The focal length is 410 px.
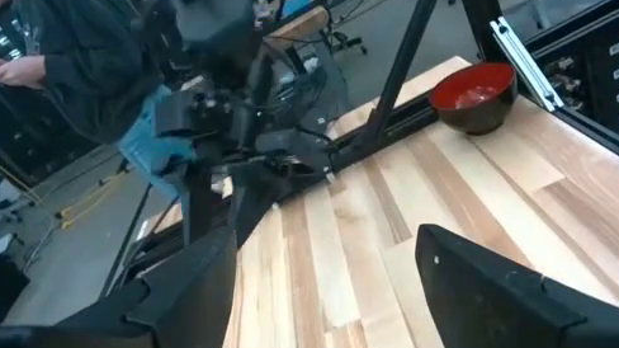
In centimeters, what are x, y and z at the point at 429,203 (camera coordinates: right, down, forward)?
(15.6, 3.9, 54.0)

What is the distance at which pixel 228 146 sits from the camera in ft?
1.220

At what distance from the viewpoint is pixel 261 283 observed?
579 mm

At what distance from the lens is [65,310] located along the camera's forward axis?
276.1cm

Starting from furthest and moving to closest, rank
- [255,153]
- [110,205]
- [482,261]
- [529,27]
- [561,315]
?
[110,205] > [529,27] > [255,153] > [482,261] > [561,315]

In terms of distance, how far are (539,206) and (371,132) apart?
11.69 inches

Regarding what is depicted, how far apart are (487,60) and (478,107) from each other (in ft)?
0.443

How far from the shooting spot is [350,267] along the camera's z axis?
520 millimetres

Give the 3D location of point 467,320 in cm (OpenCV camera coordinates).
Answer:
(3.2, 2.9, 8.3)

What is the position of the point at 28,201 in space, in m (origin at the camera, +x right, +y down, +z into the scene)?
(-3.418, 0.332, 4.843)

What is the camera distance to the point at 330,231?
1.951 feet

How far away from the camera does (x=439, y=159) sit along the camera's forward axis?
60.1 centimetres

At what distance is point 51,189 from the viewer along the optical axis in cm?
508.6

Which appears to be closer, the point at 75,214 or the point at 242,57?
the point at 242,57

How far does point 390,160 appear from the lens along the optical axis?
661 mm

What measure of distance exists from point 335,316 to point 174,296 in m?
0.432

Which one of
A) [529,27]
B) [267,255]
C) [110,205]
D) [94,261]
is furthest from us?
[110,205]

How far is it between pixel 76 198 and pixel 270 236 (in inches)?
188.80

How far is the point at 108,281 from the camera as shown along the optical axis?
277.4 centimetres

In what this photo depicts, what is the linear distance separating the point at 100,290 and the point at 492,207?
287.4 centimetres

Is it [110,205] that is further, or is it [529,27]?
[110,205]

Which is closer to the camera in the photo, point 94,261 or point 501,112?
point 501,112

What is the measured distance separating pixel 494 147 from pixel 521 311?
0.543 m
